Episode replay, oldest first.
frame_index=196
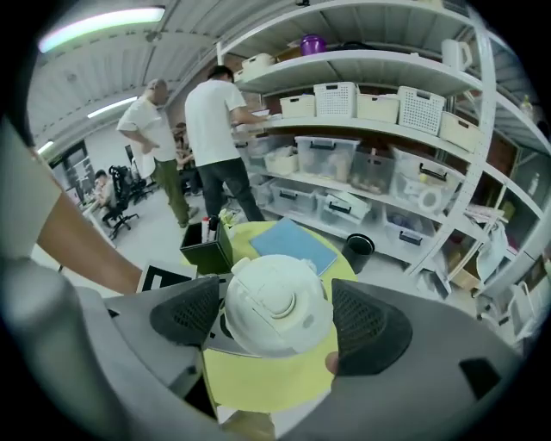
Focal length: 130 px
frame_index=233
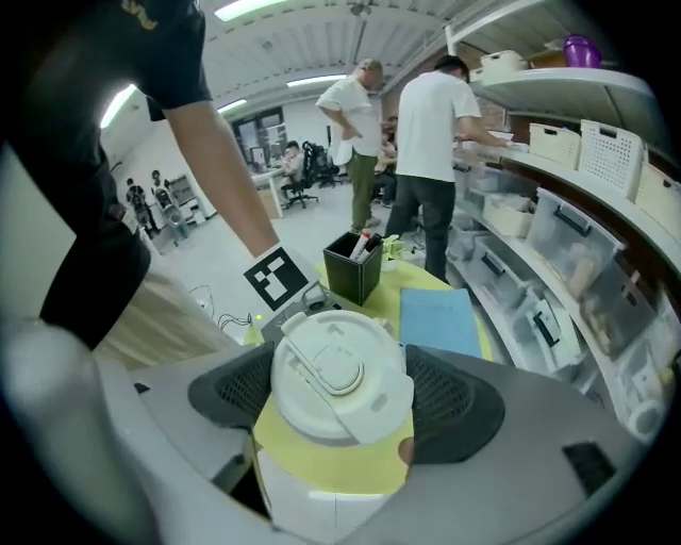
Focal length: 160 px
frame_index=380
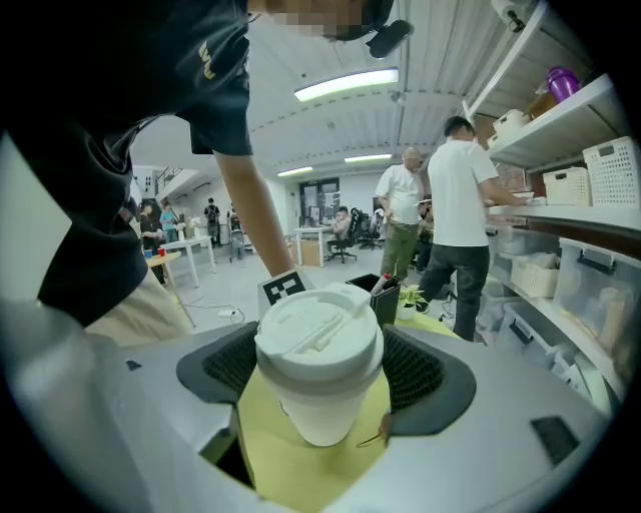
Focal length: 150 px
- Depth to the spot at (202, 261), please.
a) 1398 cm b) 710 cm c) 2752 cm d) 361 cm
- d
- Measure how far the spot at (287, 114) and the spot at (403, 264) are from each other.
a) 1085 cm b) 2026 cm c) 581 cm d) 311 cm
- d
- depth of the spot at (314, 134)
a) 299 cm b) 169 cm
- a
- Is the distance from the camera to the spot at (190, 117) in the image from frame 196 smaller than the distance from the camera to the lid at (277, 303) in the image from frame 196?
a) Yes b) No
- b
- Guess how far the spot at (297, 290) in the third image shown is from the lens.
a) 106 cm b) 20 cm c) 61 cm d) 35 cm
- b
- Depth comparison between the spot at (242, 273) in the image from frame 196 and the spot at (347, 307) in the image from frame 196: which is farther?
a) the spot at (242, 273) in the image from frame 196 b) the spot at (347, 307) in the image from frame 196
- a
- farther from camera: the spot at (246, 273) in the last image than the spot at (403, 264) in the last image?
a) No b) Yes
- b
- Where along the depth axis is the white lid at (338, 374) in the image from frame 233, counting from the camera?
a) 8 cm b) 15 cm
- a
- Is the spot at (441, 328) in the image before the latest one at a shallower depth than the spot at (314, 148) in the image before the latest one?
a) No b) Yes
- b
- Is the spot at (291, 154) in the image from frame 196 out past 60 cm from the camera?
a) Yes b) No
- a
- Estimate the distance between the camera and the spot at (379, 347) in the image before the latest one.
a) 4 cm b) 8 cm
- b
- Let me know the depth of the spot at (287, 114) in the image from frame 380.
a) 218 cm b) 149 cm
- a
